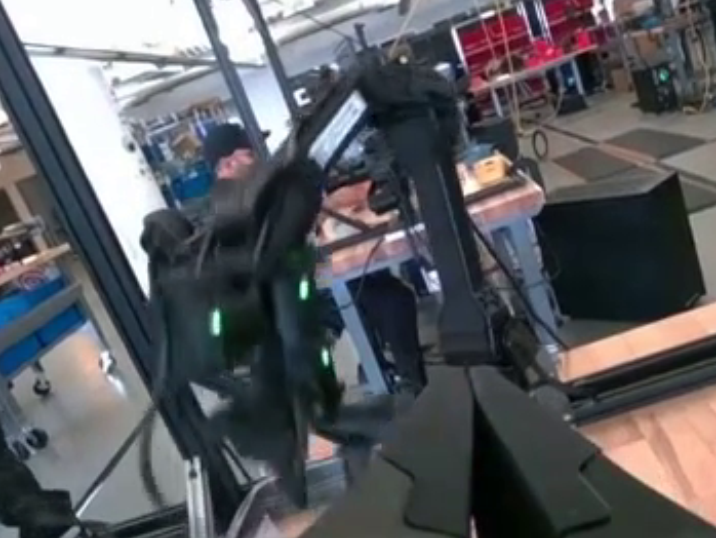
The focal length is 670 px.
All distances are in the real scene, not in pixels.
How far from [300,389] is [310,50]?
16.996 feet

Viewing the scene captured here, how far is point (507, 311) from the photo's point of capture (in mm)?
715

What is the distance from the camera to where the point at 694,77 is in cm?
557.5

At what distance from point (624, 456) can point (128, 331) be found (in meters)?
0.541

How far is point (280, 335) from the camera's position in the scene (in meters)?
0.501

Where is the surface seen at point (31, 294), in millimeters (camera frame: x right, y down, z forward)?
(-1929, 155, 4087)

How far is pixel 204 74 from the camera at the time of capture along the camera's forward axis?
5.273 m

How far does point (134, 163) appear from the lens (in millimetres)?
5124

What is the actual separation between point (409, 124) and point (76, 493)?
303.5 centimetres

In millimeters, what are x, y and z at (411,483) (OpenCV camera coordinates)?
(5, 22, 66)

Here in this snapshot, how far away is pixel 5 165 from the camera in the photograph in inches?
199.62

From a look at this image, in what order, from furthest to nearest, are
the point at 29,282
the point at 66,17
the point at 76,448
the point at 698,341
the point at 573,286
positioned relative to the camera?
1. the point at 66,17
2. the point at 29,282
3. the point at 76,448
4. the point at 573,286
5. the point at 698,341

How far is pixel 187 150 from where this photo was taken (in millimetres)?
5317

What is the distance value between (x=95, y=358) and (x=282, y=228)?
16.756ft

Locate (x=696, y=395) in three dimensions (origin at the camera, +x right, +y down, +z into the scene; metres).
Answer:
(0.371, 0.138, 0.691)

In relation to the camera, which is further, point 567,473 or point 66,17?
point 66,17

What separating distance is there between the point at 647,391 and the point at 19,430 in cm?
387.1

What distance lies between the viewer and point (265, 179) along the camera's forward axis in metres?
0.520

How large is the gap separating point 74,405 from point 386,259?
3.196m

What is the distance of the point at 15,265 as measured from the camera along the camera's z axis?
397.8cm

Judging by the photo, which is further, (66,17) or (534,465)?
(66,17)

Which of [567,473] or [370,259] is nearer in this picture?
[567,473]

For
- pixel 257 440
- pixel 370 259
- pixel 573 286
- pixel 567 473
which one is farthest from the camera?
pixel 573 286
